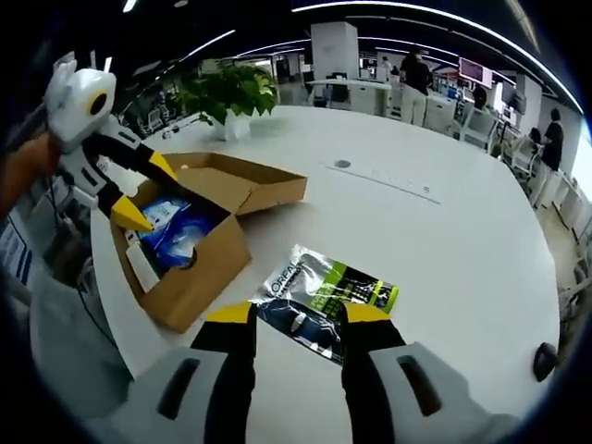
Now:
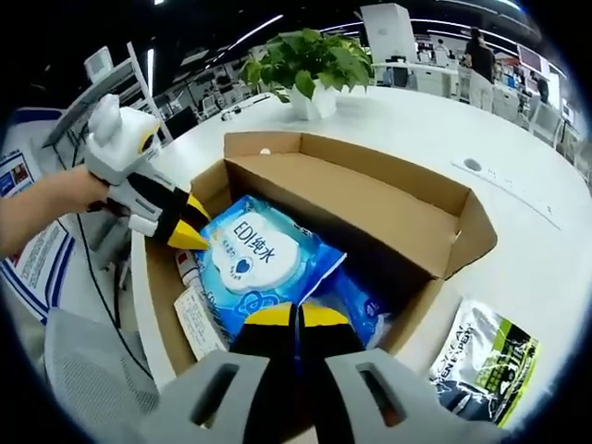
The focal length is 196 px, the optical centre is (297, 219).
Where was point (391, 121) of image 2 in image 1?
[288, 138]
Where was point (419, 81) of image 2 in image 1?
[352, 97]
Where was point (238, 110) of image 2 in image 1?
[176, 129]
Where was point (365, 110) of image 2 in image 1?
[276, 129]
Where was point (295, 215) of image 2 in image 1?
[189, 200]
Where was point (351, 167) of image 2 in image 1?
[236, 174]
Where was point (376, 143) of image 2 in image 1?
[266, 156]
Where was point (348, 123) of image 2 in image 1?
[253, 142]
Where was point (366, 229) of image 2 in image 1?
[209, 198]
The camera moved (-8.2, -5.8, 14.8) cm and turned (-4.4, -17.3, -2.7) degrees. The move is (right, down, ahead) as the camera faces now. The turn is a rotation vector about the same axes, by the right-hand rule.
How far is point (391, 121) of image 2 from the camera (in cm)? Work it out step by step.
Match in image 1: (288, 138)
Lens distortion: too large to triangulate
Estimated depth ≈ 42.2 cm
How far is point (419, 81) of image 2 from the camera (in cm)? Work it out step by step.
Match in image 1: (352, 97)
Lens distortion: too large to triangulate
Estimated depth ≈ 182.2 cm
